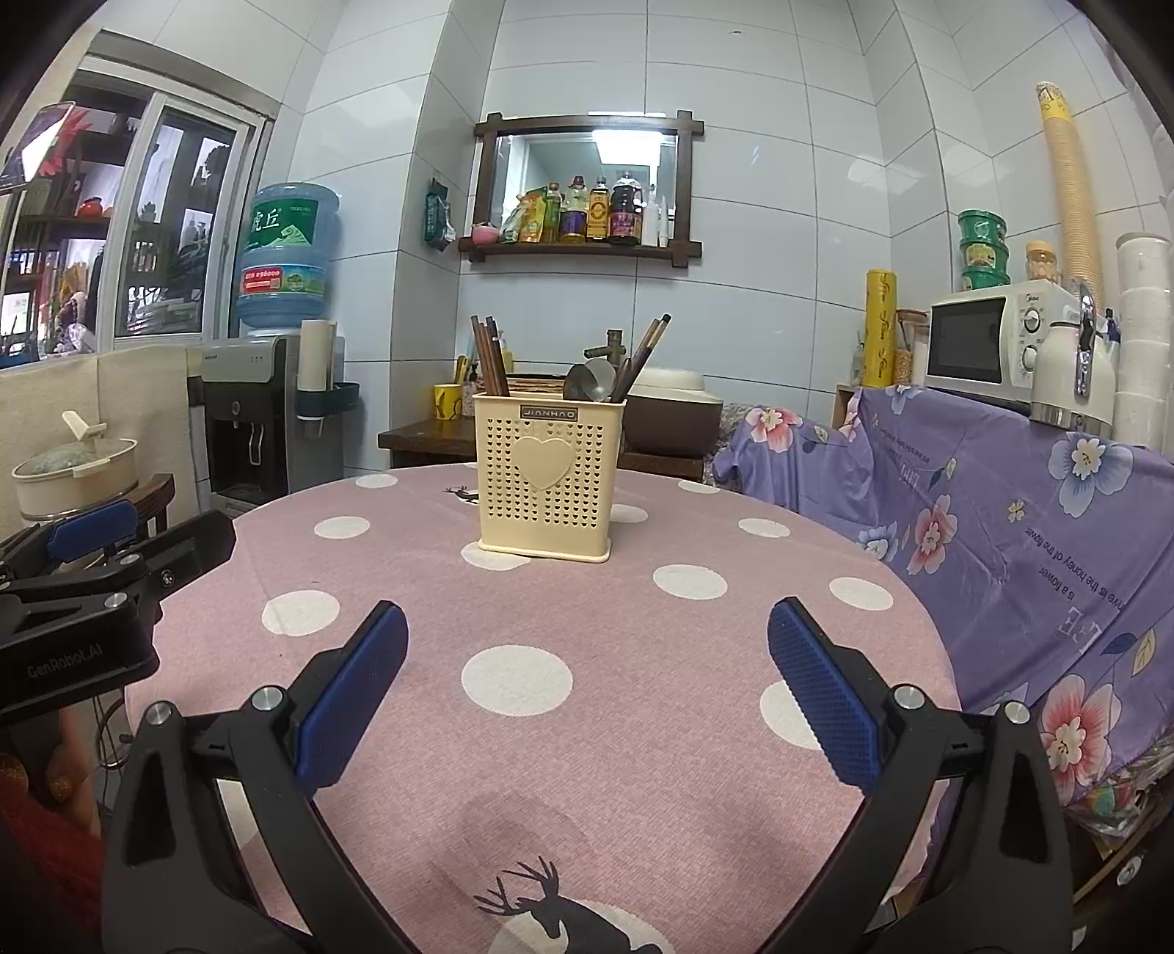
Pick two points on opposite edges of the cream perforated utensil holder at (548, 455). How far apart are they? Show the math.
Physical size ~ 13.1 cm
Opposite edges: (478, 472), (613, 483)
Size in pixels = sqrt((613 - 478)**2 + (483 - 472)**2) = 135 px
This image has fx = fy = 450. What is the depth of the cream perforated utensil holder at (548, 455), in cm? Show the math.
Depth = focal length * physical size / size in pixels = 450 * 13.1 / 135 = 43.7 cm
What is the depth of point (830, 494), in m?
0.91
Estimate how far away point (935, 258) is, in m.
0.91
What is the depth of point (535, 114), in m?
1.23
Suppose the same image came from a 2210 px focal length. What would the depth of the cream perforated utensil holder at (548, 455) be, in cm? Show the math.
Depth = focal length * physical size / size in pixels = 2210 * 13.1 / 135 = 214.5 cm
